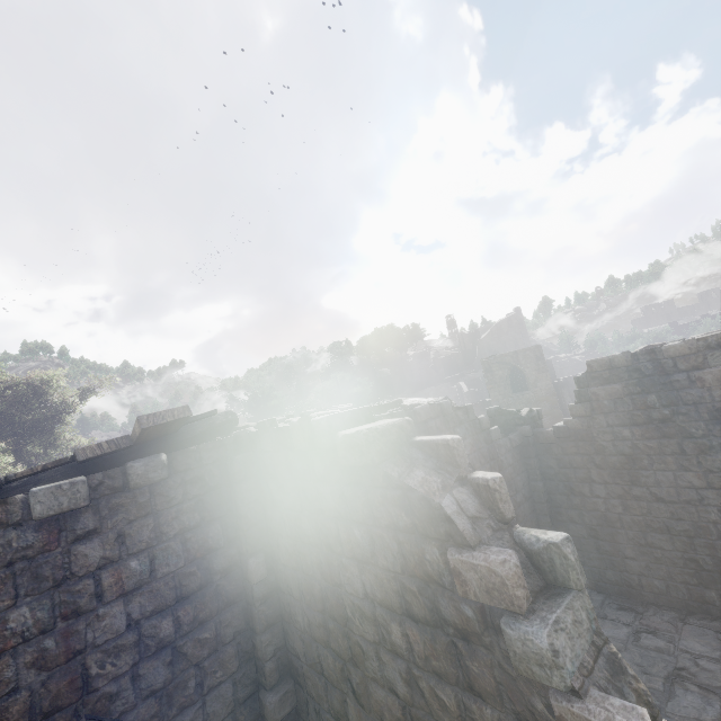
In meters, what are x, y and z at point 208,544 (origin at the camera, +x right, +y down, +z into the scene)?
(-2.25, 2.74, 5.36)

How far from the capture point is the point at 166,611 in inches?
190

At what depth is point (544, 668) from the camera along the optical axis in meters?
2.40

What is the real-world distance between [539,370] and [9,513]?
3875 cm

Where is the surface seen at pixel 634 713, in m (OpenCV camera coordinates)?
(1.63, 2.10, 2.14)

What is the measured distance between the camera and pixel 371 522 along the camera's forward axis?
3746 millimetres

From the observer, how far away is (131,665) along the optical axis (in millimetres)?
4477

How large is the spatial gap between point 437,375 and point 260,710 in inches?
2987

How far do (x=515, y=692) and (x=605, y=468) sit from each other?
991 cm

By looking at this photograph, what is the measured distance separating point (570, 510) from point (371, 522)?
10350 millimetres

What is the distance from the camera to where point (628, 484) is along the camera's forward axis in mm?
10141

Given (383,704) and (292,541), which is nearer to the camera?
(383,704)

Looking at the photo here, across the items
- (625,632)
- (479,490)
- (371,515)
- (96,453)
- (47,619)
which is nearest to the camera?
(479,490)

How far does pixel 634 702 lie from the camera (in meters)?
2.44

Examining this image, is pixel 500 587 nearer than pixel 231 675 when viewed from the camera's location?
Yes

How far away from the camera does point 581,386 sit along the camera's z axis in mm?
10750

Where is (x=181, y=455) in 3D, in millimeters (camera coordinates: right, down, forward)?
(-2713, 1446, 5477)

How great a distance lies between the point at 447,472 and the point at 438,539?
0.57 metres

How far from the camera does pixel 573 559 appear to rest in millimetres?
2727

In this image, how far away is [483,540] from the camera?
9.54 feet

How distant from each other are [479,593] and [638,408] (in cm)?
973

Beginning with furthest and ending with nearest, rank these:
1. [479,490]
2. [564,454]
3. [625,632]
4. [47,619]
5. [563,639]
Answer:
1. [564,454]
2. [625,632]
3. [47,619]
4. [479,490]
5. [563,639]

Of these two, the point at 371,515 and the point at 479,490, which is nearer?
the point at 479,490
